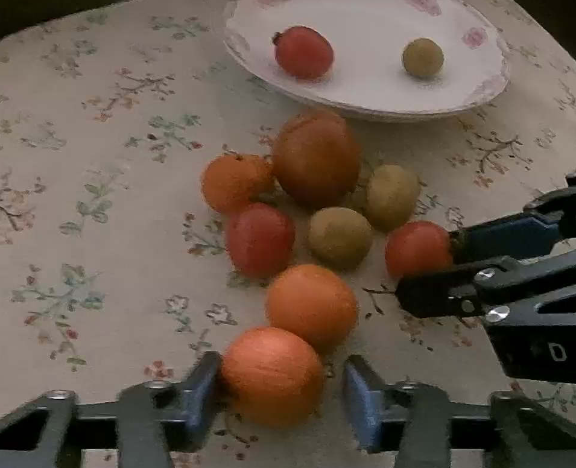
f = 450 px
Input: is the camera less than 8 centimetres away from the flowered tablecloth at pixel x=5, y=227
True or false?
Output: False
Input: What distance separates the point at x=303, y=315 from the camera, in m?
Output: 0.158
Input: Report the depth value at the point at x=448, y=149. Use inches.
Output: 9.5
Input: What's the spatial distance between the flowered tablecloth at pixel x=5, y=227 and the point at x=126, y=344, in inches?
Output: 3.9
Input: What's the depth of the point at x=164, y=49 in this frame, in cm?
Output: 29.0
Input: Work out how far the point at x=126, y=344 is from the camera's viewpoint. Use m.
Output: 0.172
